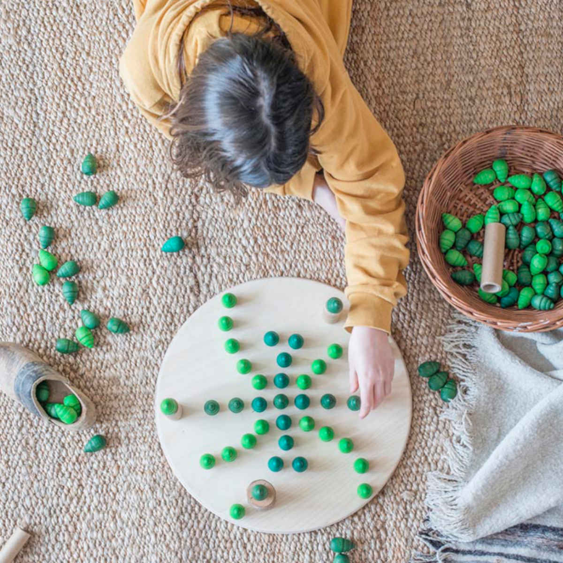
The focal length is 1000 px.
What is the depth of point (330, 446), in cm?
151.2
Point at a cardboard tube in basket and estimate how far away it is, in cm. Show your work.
Location: (493, 258)
Edge pixels: (490, 292), (496, 223)
Apparent size = √((496 - 490)² + (292 - 223)²) = 69 px
True size ≈ 10.2 cm
Distance = focal length × true size / apparent size = 1000 × 10.2 / 69 = 147.8 cm
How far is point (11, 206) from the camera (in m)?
1.625
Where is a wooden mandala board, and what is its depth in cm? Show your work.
Location: (224, 428)
Edge pixels: (197, 309), (353, 512)
Apparent size = √((353 - 197)² + (512 - 309)²) = 256 px
True size ≈ 38.7 cm
Distance = focal length × true size / apparent size = 1000 × 38.7 / 256 = 151.2 cm
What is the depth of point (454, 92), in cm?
160.8
